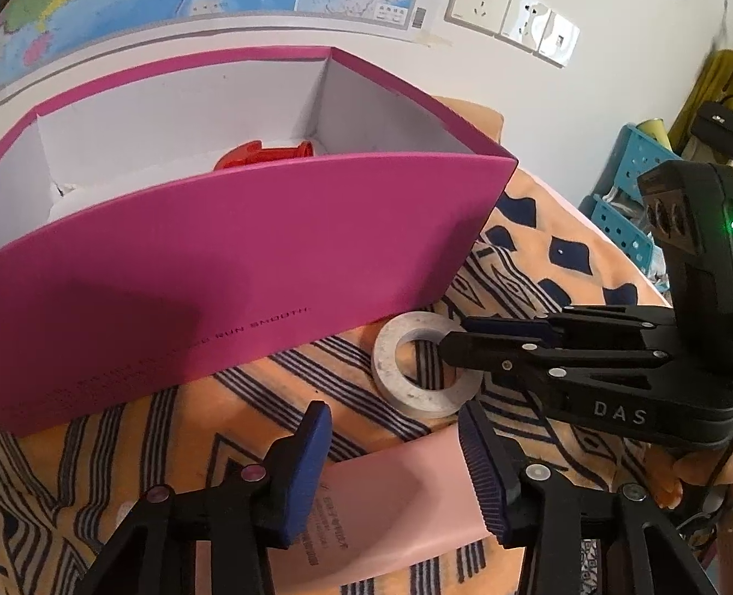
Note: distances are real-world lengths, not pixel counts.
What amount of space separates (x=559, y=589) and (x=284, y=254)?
0.404 ft

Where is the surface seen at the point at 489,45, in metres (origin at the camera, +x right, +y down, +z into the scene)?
(0.151, -0.339, 0.331)

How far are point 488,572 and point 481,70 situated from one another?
511mm

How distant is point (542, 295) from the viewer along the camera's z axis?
235 millimetres

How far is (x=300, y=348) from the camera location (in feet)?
0.565

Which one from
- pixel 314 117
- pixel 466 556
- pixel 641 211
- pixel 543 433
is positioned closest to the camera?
pixel 466 556

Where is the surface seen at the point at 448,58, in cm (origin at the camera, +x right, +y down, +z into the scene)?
(9.4, -30.3, 33.5)

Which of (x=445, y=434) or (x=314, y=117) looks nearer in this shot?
(x=445, y=434)

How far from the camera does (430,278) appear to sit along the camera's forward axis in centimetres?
18.4

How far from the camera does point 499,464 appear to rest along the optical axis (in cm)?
7.5

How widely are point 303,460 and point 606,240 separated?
1.354ft

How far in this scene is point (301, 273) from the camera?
130 mm

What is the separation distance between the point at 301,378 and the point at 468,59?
16.80 inches

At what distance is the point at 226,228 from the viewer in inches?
3.80

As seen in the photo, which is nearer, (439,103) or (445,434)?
(445,434)

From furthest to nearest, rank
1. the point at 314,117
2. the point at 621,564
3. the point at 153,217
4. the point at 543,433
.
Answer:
1. the point at 314,117
2. the point at 543,433
3. the point at 153,217
4. the point at 621,564

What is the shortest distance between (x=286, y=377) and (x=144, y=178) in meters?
0.236

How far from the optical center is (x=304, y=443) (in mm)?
92

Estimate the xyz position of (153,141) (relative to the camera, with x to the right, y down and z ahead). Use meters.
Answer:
(-0.198, -0.146, 0.239)

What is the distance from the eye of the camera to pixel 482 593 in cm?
9.6

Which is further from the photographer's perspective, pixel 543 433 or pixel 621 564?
pixel 543 433

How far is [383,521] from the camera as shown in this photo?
100 millimetres

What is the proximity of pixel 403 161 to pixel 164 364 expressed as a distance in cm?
12.7
